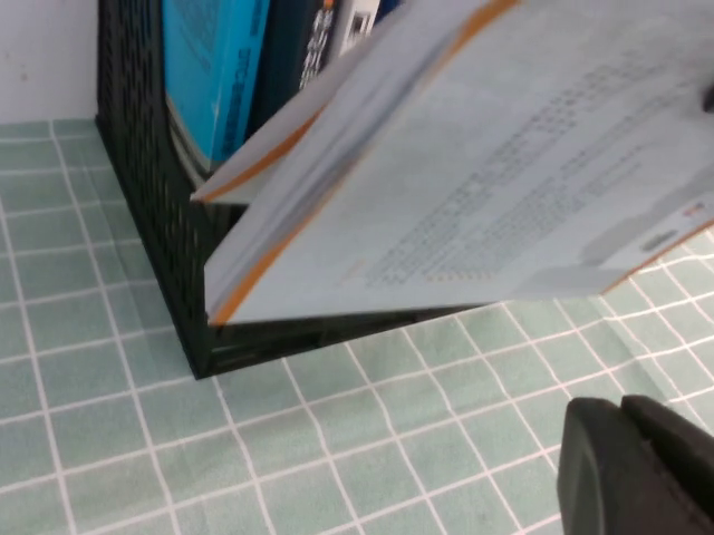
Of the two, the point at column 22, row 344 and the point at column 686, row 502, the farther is the point at column 22, row 344.
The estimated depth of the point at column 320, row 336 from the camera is 18.5 inches.
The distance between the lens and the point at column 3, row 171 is 20.0 inches.
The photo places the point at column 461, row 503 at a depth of 16.9 inches.
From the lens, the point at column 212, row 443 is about 16.1 inches away.
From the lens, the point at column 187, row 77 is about 14.2 inches away.
